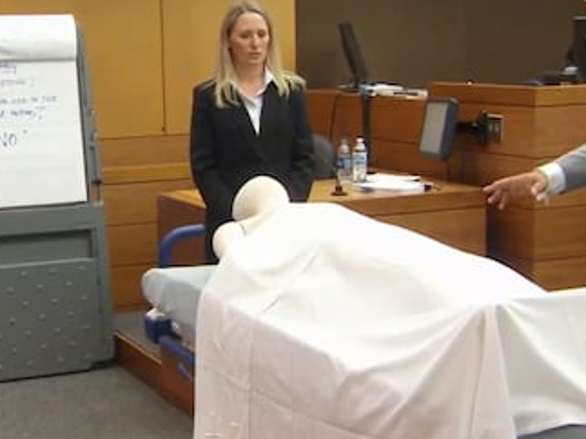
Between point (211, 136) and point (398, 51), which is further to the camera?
point (398, 51)

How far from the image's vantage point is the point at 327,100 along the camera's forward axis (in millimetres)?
5850

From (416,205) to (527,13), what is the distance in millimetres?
3055

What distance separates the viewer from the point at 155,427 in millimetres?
4239

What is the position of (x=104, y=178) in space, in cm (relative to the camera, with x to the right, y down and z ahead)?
(-89, -19, 549)

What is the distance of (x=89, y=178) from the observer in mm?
4941

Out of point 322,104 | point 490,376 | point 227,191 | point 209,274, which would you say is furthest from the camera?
point 322,104

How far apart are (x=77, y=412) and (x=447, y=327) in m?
2.71

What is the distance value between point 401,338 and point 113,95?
3.69m

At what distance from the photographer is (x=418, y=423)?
2.00 metres

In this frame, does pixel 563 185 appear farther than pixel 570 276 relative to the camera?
No

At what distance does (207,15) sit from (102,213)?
1276mm

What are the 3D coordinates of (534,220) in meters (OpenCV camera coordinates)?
(0.93, 0.00, 4.53)

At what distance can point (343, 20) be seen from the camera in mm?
6661

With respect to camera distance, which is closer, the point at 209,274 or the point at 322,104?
the point at 209,274

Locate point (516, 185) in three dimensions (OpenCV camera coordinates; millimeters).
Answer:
(602, -91, 3164)

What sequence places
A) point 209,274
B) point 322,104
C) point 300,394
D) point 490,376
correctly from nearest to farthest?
point 490,376, point 300,394, point 209,274, point 322,104

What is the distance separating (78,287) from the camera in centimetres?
491

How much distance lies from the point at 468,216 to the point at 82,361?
5.68ft

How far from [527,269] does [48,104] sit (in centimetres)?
208

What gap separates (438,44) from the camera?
6997mm

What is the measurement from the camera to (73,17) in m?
5.14

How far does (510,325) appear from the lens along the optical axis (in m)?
1.96
